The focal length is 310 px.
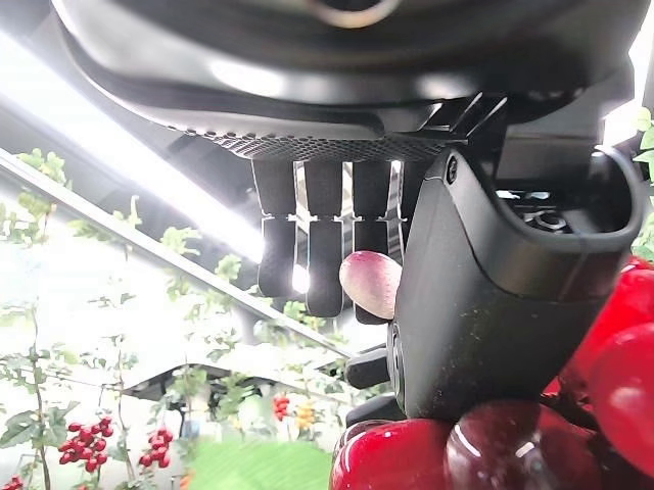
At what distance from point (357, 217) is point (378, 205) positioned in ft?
0.04

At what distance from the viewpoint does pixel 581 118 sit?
56mm

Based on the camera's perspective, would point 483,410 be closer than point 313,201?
Yes

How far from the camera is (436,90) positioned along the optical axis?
0.174 ft

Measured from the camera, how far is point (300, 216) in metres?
0.16

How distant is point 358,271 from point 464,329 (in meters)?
0.06

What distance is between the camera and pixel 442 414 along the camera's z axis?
3.11 inches

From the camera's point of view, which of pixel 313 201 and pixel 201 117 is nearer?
pixel 201 117

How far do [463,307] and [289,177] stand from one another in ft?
0.33

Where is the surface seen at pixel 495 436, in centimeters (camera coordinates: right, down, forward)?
(3.5, 4.1, 7.0)

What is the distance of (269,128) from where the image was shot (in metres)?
0.06

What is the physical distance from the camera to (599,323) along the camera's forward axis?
2.81 inches

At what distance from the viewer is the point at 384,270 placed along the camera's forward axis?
4.76 inches

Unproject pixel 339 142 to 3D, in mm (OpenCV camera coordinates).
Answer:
(0, -32, 86)

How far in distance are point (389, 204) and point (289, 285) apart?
6.5 cm

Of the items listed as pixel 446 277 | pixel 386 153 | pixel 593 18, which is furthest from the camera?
pixel 386 153

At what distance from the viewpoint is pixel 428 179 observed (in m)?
0.07

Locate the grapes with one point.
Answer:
(492, 449)
